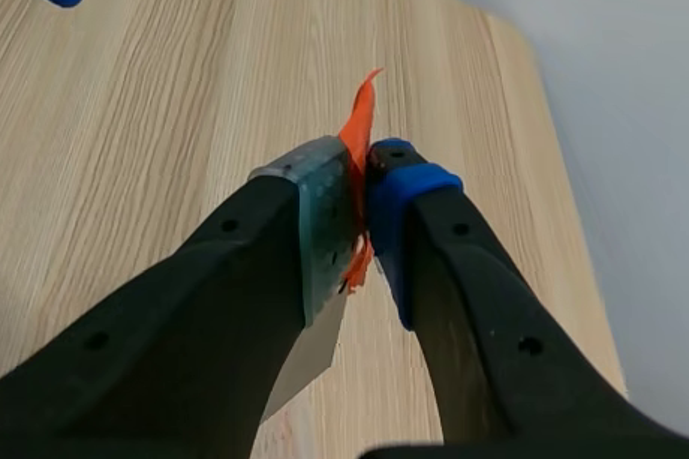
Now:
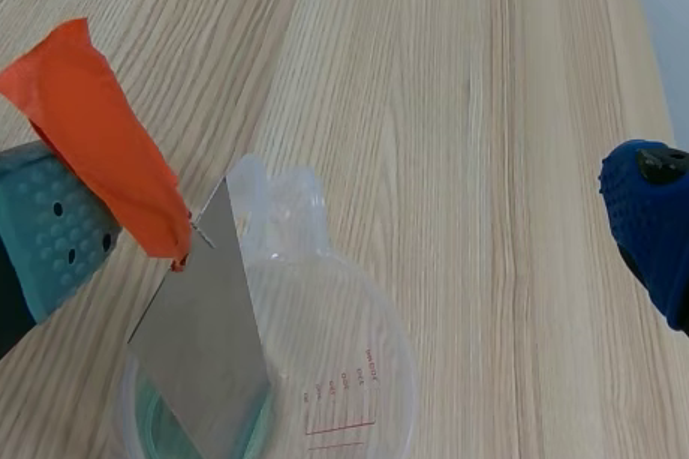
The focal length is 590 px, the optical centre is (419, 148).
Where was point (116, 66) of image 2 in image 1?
[73, 223]
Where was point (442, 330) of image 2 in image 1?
[363, 384]
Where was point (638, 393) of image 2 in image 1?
hidden
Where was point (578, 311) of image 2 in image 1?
hidden
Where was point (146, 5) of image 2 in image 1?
[90, 166]
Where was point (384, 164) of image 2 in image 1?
hidden
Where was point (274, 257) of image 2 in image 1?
hidden
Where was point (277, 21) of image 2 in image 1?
[200, 153]
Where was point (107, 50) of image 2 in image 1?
[63, 212]
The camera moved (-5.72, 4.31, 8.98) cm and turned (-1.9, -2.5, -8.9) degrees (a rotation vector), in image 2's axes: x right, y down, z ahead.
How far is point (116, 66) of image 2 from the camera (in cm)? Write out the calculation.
Match in image 1: (73, 223)
Lens distortion: small
Without the rotation = (73, 223) rotated by (1.9, 2.5, 8.9) degrees = (102, 151)
Disparity in y = 151 - 66 = 85 px
Pixels from centre = 151 - 148 = 3 px
Depth = (focal length * move down - pixels from centre * move ahead) / disparity = (590 * 4.31 - 3 * 8.98) / 85 = (2542.9 - 26.94) / 85 = 2515.96 / 85 = 29.6 cm
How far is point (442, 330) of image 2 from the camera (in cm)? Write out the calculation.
Match in image 1: (363, 384)
Lens distortion: small
Without the rotation = (363, 384) rotated by (1.9, 2.5, 8.9) degrees = (356, 351)
Disparity in x = 356 - 442 = -86 px
Pixels from centre = 356 - 419 = -63 px
Depth = (focal length * move right - pixels from centre * move ahead) / disparity = (590 * (-5.72) - (-63) * 8.98) / (-86) = (-3374.8 - (-565.74)) / (-86) = -2809.06 / (-86) = 32.7 cm
